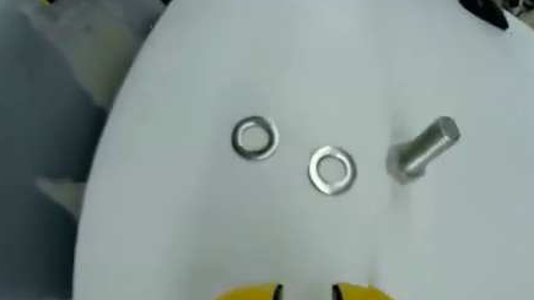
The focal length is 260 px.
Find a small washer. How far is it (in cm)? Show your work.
Position in the image: (332, 189)
Endpoints: (332, 146), (332, 195)
Apparent size = 195 - 146 = 49 px
Physical size: about 3.7 cm
Depth = focal length * physical size / apparent size = 260 * 3.7 / 49 = 19.6 cm
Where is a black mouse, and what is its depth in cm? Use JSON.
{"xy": [479, 3], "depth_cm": 28.2}
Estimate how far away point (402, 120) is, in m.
0.21
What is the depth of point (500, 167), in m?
0.21
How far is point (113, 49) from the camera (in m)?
0.21
